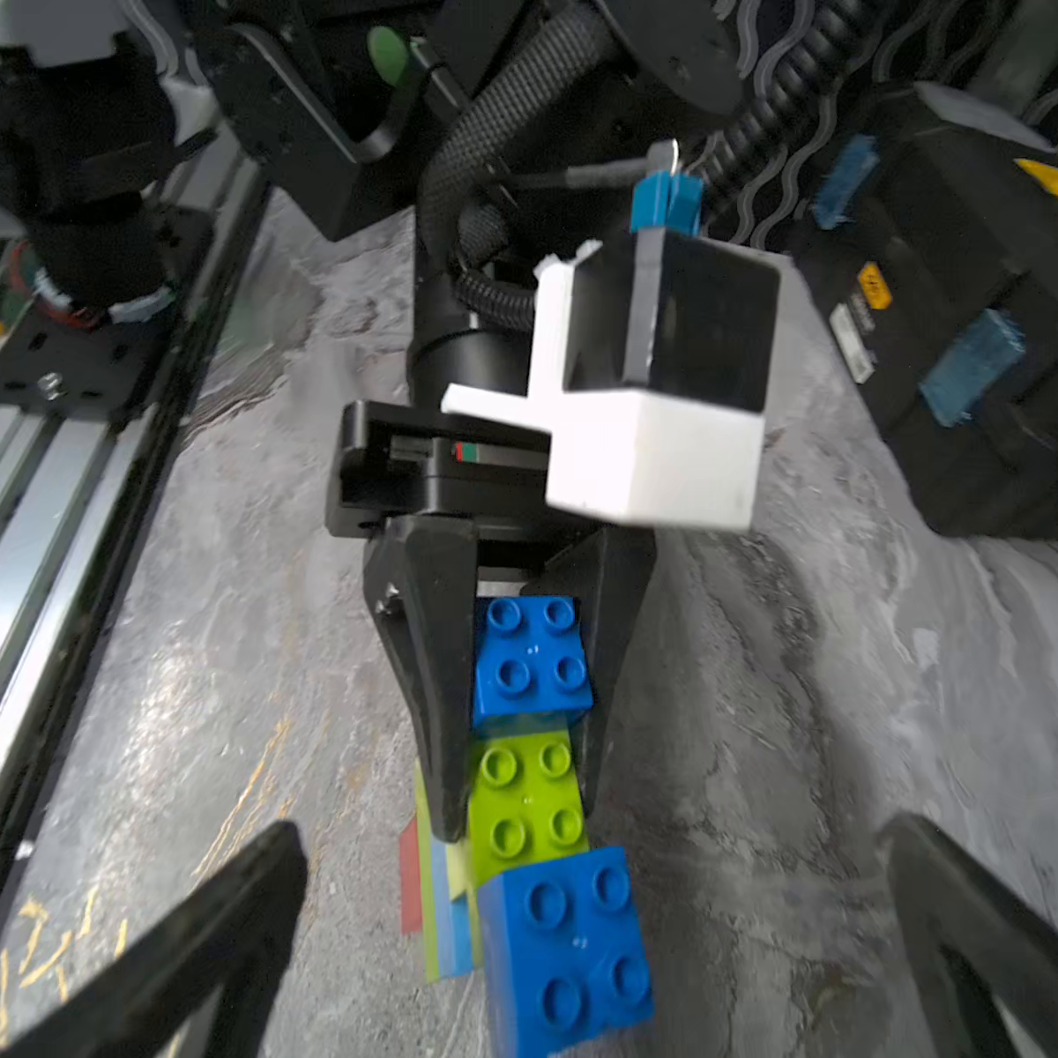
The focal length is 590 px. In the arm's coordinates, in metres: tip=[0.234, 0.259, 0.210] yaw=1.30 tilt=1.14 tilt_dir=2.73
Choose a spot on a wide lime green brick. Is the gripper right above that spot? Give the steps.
Wide lime green brick: at (522, 806)
Going straight down, the gripper lands at: (540, 898)
Offset right in the image: about -0.004 m
Offset up in the image: about 0.021 m
Image right, in the arm's axes = (cos(yaw), sin(yaw)) = (cos(1.30), sin(1.30)) = (0.267, 0.964)
Image up, in the arm's axes = (-sin(yaw), cos(yaw)) = (-0.964, 0.267)
Move = offset right * image right + offset up * image up = -0.004 * (0.267, 0.964) + 0.021 * (-0.964, 0.267) = (-0.021, 0.002) m
New position = tip + move = (0.234, 0.259) + (-0.021, 0.002) = (0.213, 0.261) m
Length of the move = sqrt((-0.021)^2 + 0.002^2) = 0.021 m
Lined up (within 0.02 m)? 0.021 >= 0.02, so no
